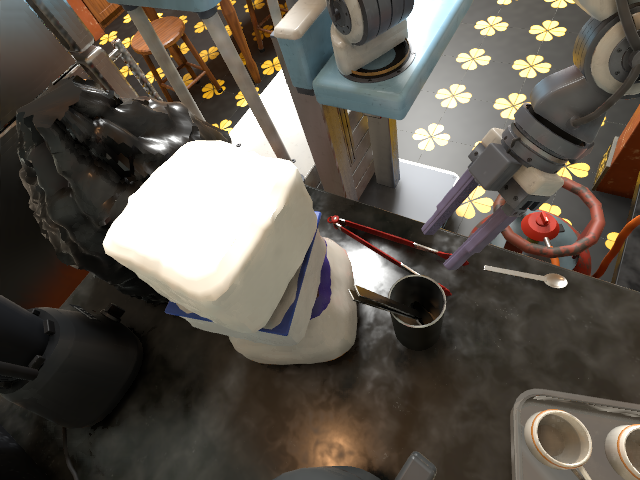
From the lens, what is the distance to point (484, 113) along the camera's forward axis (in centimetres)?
186.2

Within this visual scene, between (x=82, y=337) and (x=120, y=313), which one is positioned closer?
(x=82, y=337)

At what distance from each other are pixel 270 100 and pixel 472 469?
1.18 metres

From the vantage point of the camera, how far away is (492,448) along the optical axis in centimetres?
53.0

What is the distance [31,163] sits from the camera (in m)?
0.50

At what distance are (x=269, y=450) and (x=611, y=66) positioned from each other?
0.63 m

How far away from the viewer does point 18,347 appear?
1.748 ft

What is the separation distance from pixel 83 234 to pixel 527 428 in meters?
0.66

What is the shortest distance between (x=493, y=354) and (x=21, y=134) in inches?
28.61

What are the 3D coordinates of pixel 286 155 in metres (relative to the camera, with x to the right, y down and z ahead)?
(-0.088, -0.222, 0.988)

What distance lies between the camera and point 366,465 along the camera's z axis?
554 millimetres

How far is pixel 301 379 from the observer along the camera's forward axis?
25.09 inches

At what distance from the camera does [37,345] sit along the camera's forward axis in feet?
1.85

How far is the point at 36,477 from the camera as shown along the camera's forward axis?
62.7cm

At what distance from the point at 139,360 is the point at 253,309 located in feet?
1.47

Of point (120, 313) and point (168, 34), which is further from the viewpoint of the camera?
point (168, 34)

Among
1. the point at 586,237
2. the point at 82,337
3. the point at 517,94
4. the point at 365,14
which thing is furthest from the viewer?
the point at 517,94

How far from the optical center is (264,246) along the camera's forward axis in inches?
14.01

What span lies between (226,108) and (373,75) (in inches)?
76.84

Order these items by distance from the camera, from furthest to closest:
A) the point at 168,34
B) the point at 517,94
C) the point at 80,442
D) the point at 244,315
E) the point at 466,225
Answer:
the point at 168,34
the point at 517,94
the point at 466,225
the point at 80,442
the point at 244,315

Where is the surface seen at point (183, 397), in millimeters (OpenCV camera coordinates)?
(-243, 280, 667)

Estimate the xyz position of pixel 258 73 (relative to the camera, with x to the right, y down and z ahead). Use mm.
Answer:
(-387, -1048, 2364)

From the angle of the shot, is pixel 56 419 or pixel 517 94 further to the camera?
pixel 517 94
